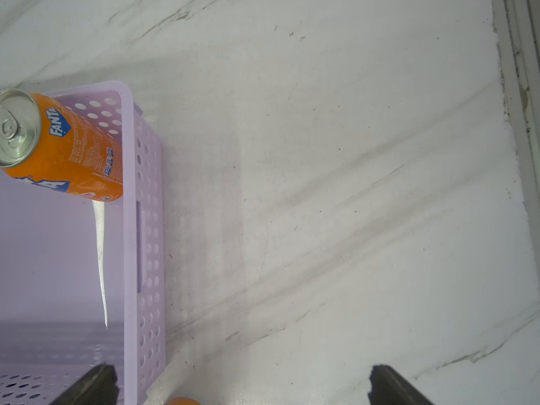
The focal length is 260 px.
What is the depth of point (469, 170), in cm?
24.3
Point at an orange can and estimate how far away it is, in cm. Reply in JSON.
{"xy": [47, 147], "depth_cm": 19.4}
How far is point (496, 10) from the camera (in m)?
0.252
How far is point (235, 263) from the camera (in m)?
0.270
